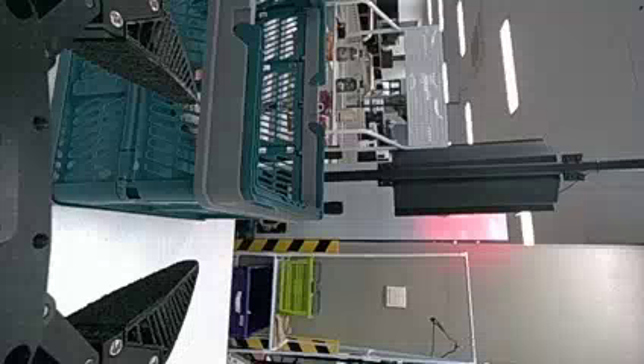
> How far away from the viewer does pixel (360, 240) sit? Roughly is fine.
2.26 m
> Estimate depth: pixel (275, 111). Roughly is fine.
0.64 m
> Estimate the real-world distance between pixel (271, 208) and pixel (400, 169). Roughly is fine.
1.22 m
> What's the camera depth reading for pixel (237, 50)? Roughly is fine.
0.33 m
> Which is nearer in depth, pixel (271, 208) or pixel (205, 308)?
pixel (271, 208)
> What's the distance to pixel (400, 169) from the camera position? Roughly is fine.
1.51 m
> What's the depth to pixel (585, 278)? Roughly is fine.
1.91 m
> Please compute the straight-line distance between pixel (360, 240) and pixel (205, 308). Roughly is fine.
1.68 m
